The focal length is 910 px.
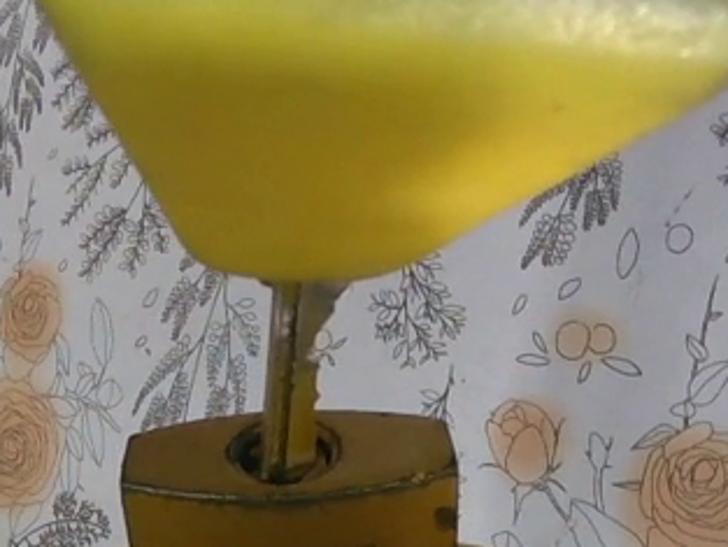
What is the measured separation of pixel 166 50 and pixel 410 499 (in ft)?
0.166

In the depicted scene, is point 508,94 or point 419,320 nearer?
point 508,94

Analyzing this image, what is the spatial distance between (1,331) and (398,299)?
0.139 metres

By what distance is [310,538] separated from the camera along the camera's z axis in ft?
0.253

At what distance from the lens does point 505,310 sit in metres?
0.221

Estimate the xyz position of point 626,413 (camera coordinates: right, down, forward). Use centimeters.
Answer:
(5.8, 3.1, 20.7)

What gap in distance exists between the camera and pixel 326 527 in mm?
77

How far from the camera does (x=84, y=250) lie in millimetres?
276

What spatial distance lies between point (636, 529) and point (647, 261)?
0.059 metres

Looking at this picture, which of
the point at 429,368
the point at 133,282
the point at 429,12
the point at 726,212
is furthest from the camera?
the point at 133,282

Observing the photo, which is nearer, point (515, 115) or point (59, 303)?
point (515, 115)

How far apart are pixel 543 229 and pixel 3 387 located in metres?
0.177

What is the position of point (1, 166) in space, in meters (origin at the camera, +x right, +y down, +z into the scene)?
(-0.123, -0.036, 0.297)

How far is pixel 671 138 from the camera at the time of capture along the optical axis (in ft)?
0.694

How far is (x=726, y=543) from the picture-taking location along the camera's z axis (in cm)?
19.6

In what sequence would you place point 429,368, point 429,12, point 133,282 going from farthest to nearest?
point 133,282, point 429,368, point 429,12

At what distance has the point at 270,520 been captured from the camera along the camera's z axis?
76 mm

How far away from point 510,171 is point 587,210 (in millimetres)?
171

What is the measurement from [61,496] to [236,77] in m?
0.254

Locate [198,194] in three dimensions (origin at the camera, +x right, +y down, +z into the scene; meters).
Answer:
(-0.010, -0.005, 0.053)

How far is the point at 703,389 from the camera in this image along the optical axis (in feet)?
0.662

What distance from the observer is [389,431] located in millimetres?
84

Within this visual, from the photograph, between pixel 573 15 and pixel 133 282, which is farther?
pixel 133 282
